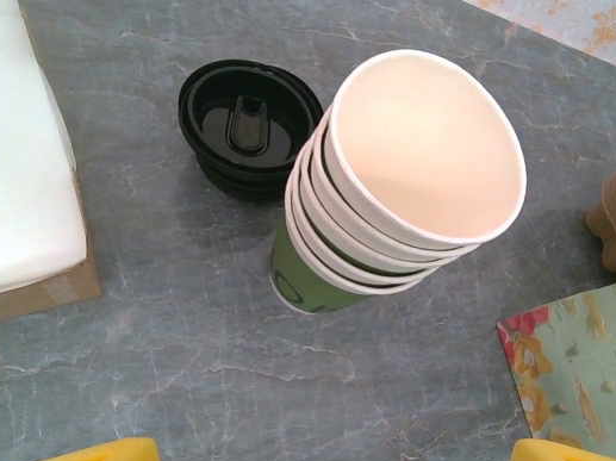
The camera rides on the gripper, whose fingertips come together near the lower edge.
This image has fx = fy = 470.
Straight-line range from the fingertips to the dark lid at (250, 113): 27 centimeters.
